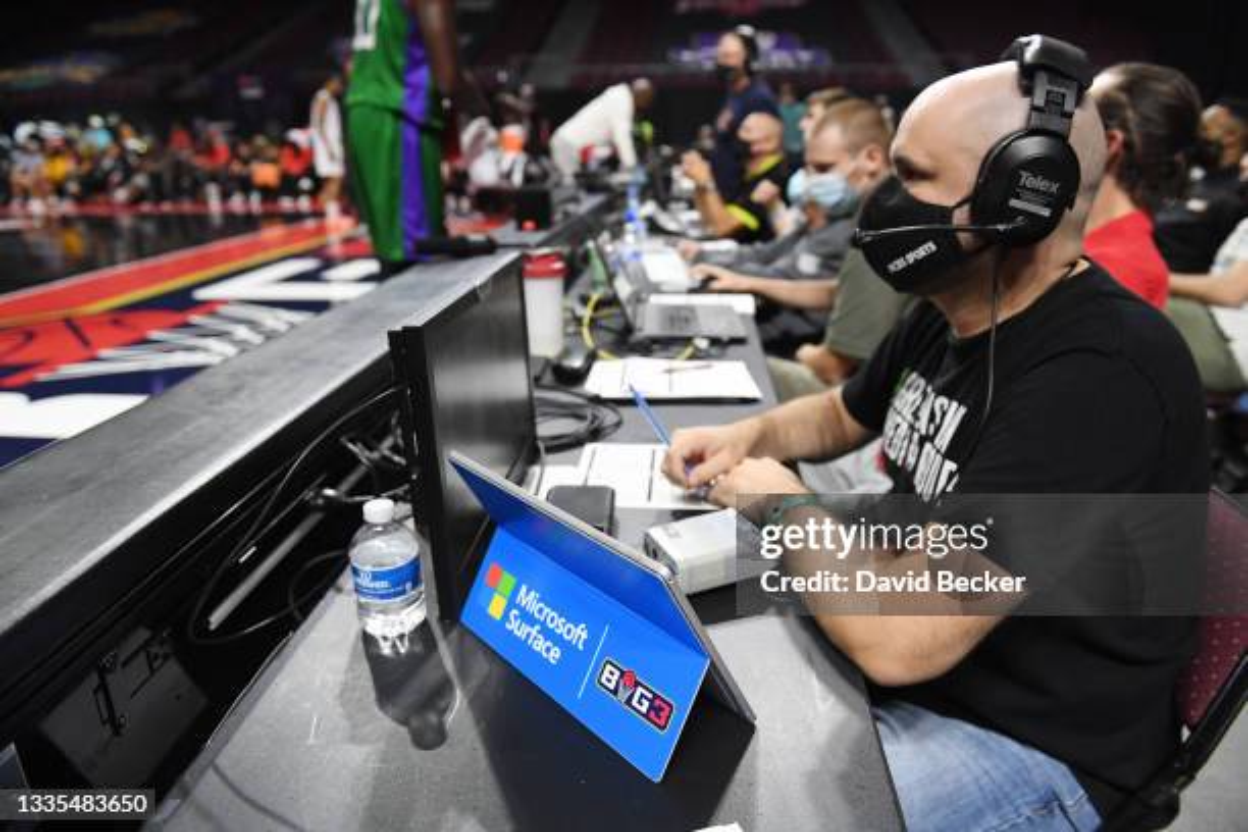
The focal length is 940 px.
Prompt: Camera-wise, the laptop at pixel (600, 565) or the black monitor at pixel (463, 417), which is closer? Reply in plain English.
Response: Checking the laptop at pixel (600, 565) against the black monitor at pixel (463, 417), the one with less depth is the laptop.

Prompt: I'm wondering how far the laptop at pixel (600, 565) is from the person wearing white mask at pixel (816, 233). Reply in plain English.
Response: The segment joining the person wearing white mask at pixel (816, 233) and the laptop at pixel (600, 565) has a length of 78.1 inches.

Prompt: From the camera's point of view, which is nearer: the person wearing white mask at pixel (816, 233) or the black headset at pixel (1028, 151)? Reply in plain English.
Response: Weighing the person wearing white mask at pixel (816, 233) against the black headset at pixel (1028, 151) for camera distance, the nearer is the black headset.

